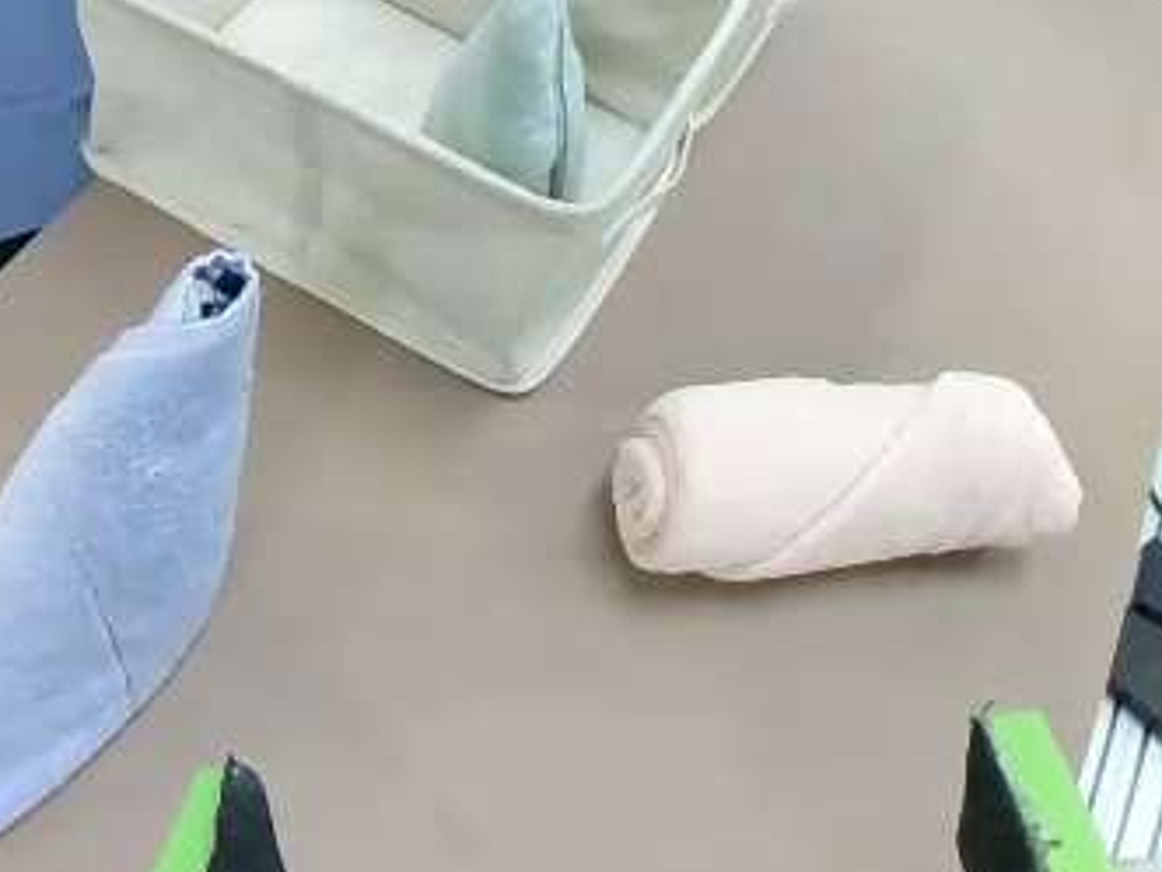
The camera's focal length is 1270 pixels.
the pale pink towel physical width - 8.3cm.
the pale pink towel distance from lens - 54.1cm.
